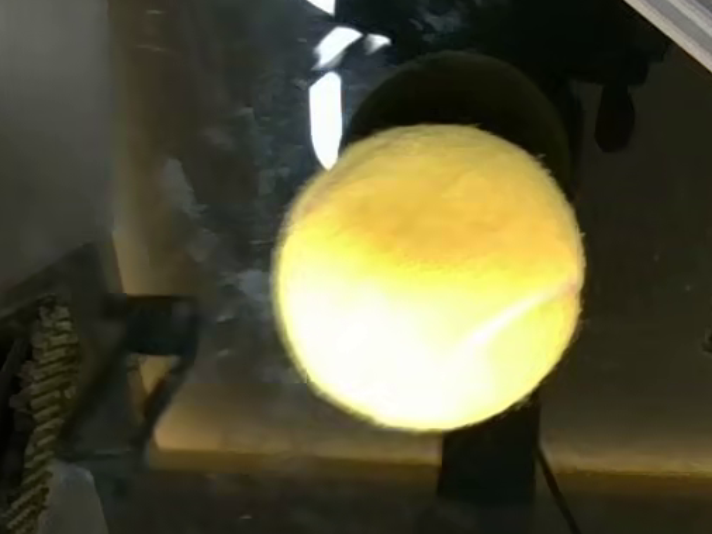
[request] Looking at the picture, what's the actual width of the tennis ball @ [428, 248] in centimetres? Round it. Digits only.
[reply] 6
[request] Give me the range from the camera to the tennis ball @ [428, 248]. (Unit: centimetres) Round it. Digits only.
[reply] 17
